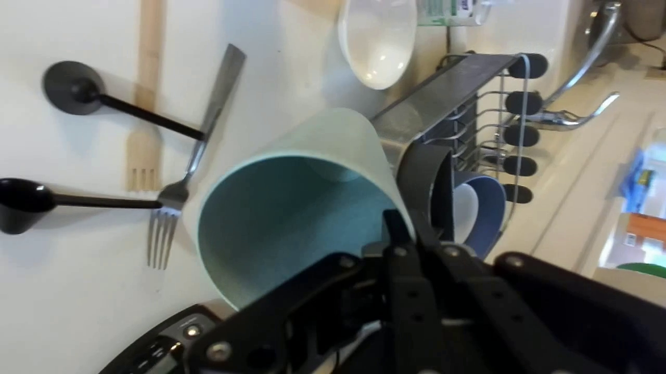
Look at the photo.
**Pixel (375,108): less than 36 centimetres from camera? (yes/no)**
No

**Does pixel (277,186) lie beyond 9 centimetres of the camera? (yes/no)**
Yes

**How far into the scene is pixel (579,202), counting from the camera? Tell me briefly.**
The depth of pixel (579,202) is 77.7 centimetres.

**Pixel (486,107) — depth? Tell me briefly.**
Pixel (486,107) is at a depth of 64.9 centimetres.

